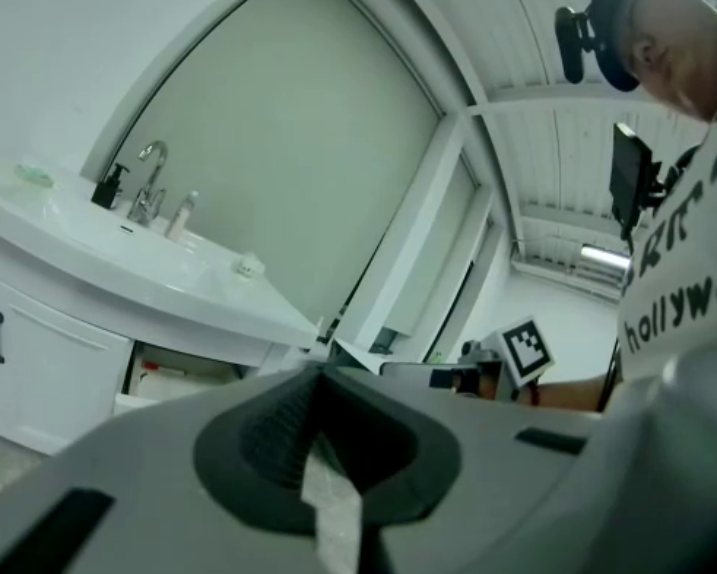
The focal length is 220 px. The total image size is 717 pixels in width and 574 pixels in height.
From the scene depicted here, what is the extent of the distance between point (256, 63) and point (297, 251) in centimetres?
96.9

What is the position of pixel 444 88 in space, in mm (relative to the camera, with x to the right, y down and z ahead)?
(724, -1475, 1272)

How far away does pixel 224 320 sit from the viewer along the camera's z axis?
0.346 m

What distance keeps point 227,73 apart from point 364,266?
4.395ft

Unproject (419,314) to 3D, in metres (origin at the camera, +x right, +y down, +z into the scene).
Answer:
(0.615, 0.281, 2.219)

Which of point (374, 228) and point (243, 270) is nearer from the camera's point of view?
point (243, 270)

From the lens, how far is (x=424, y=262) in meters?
1.959

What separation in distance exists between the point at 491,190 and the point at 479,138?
0.637 meters

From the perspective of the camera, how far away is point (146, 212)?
442mm

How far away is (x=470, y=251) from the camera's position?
2.130 m

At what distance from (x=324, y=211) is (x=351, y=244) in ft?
0.970

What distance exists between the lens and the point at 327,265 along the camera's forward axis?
51.60 inches

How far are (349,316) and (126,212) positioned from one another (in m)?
1.327

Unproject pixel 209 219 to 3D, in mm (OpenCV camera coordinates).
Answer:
(-640, -284, 787)

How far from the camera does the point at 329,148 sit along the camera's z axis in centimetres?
102.9

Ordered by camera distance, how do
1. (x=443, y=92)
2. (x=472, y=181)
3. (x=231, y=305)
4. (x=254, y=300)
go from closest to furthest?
(x=231, y=305)
(x=254, y=300)
(x=443, y=92)
(x=472, y=181)

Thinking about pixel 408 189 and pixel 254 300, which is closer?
pixel 254 300

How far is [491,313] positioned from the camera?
11.013 feet

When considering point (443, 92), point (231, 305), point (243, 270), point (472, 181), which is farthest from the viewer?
point (472, 181)

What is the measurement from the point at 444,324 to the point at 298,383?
9.707 feet

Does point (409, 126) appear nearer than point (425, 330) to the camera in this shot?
Yes

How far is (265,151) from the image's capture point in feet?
2.717

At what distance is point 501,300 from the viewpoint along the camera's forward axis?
137.67 inches
